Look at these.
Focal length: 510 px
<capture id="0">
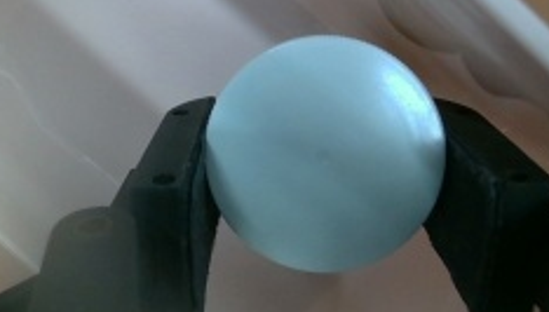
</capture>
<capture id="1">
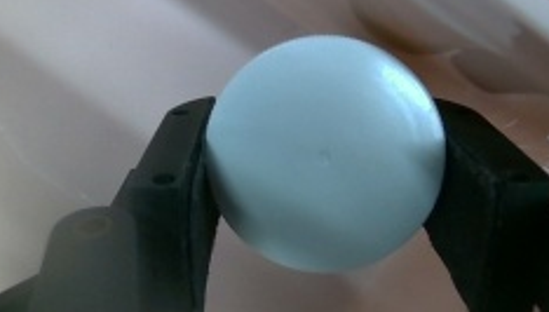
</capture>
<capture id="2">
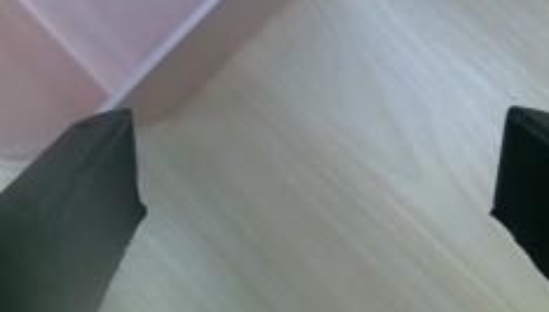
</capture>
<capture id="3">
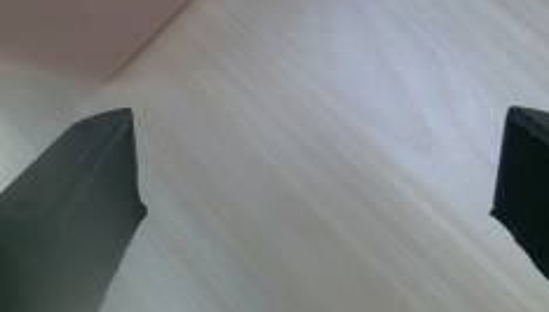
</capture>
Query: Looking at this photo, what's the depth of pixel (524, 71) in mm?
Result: 199
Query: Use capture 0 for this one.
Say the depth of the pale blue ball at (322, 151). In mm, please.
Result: 87
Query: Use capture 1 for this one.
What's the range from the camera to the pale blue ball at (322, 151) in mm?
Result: 87
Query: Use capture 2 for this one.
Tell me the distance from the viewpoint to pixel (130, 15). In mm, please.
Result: 266
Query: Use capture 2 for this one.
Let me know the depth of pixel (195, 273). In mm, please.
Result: 283
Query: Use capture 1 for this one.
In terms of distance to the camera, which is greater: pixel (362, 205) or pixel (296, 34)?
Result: pixel (296, 34)
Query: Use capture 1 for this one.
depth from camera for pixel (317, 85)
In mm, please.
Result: 86
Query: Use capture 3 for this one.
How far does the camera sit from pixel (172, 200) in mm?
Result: 220
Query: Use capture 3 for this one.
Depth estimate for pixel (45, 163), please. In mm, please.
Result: 79
